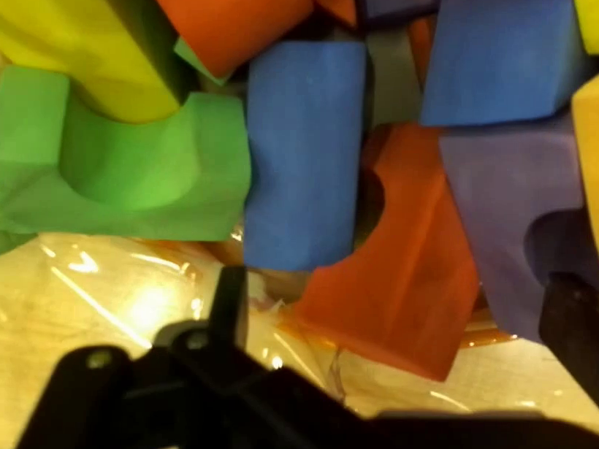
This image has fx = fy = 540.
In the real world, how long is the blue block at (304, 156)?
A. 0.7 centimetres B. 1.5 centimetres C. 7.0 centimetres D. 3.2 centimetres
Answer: C. 7.0 centimetres
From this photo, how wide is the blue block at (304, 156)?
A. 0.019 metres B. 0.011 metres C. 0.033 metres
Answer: C. 0.033 metres
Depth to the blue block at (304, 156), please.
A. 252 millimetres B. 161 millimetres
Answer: B. 161 millimetres
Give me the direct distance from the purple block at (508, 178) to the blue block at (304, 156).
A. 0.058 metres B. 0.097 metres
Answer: A. 0.058 metres
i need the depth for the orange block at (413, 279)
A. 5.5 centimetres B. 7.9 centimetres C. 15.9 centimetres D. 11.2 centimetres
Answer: C. 15.9 centimetres
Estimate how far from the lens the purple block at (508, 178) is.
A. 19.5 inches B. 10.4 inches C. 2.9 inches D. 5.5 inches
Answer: D. 5.5 inches
